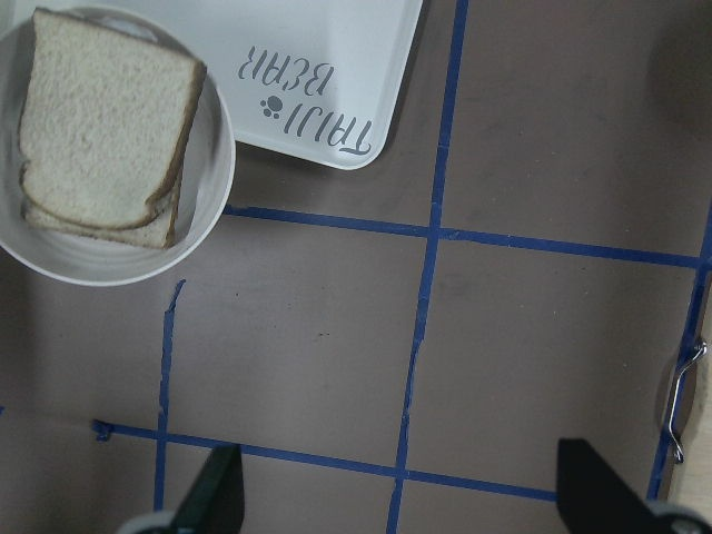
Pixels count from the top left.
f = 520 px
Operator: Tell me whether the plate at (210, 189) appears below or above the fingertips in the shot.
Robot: The plate at (210, 189) appears above the fingertips in the shot.
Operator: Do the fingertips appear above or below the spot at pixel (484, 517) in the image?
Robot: In the image, the fingertips are above the spot at pixel (484, 517).
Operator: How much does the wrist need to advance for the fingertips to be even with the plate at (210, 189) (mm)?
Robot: The plate at (210, 189): 227 millimetres.
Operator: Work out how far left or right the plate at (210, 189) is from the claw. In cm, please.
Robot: Best guess: 12.0 centimetres to the left.
